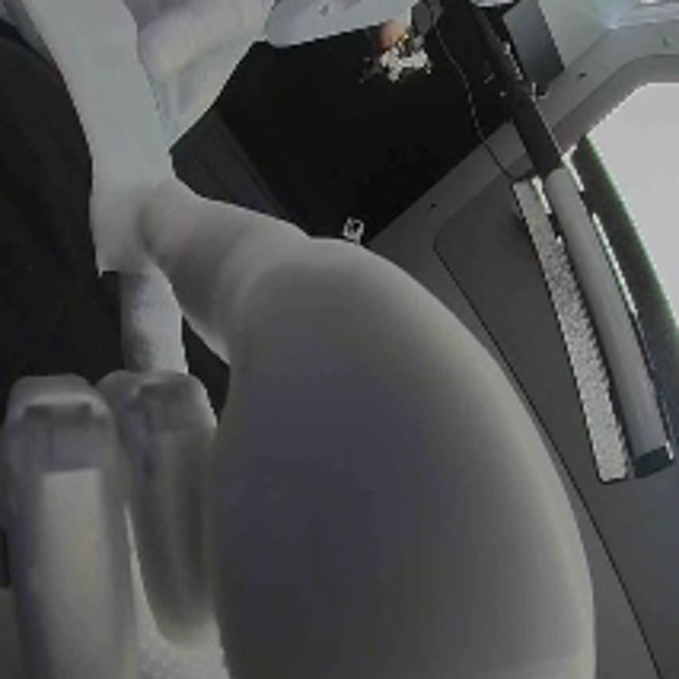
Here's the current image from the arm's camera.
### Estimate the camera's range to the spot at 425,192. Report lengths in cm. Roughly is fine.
About 329 cm.

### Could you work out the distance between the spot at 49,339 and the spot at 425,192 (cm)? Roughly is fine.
Looks like 302 cm.

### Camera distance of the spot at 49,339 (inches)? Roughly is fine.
27 in or so.

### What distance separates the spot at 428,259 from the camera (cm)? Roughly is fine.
Maybe 272 cm.

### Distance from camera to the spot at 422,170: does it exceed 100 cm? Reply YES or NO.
YES

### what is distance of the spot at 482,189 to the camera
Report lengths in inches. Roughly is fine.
I'd estimate 110 in.

